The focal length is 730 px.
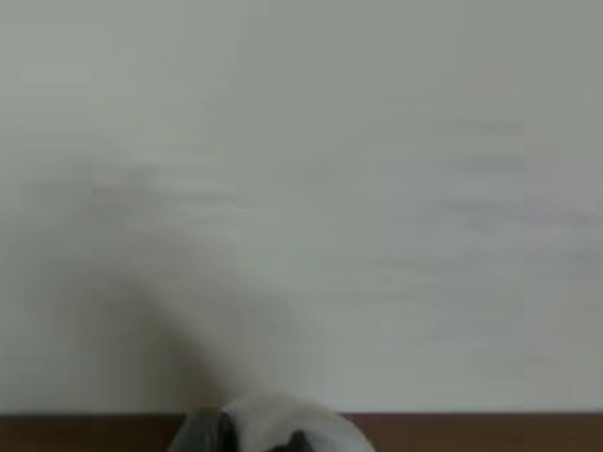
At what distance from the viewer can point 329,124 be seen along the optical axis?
0.851 feet

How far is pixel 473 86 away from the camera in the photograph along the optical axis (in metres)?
0.258

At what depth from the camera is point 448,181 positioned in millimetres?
287

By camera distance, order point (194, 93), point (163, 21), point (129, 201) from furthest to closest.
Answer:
point (129, 201) → point (194, 93) → point (163, 21)

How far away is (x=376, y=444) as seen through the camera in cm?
37.9

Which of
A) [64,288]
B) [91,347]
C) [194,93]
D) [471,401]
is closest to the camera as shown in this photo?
[194,93]

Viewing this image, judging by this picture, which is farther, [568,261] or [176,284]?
[568,261]

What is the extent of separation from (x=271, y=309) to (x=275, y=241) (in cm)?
4.2

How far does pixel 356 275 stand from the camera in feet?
1.039

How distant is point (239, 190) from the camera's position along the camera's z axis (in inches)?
10.78

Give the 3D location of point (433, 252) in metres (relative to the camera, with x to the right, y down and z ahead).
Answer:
(0.055, 0.011, 0.314)

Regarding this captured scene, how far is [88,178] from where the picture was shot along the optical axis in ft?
0.852

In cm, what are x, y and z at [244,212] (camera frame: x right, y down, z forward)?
(-2.3, -0.5, 28.2)

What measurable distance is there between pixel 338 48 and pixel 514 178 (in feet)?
0.317

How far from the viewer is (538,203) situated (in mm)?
303

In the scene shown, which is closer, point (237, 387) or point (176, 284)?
point (176, 284)

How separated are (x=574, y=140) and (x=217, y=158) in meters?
0.135

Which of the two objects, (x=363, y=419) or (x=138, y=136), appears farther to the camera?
(x=363, y=419)

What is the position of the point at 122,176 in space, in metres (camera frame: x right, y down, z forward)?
(-0.065, -0.018, 0.261)

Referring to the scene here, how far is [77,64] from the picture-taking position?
227mm

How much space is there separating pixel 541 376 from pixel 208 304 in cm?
18.5

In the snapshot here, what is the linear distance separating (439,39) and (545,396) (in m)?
0.239

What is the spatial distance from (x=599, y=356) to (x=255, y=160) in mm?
224
